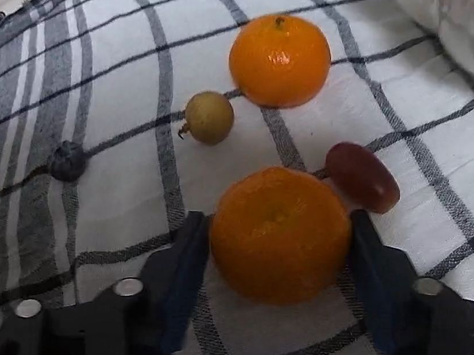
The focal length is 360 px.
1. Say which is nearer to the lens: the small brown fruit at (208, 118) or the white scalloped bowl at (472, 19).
The white scalloped bowl, by the look of it.
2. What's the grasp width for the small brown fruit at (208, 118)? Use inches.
It's about 0.9 in across.
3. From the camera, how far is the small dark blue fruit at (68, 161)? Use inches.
Looks like 5.9 in.
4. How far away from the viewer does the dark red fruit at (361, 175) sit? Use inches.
The dark red fruit at (361, 175) sits about 5.1 in away.
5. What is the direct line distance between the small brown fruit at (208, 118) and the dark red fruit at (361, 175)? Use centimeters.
Somewhere around 6.8 cm.
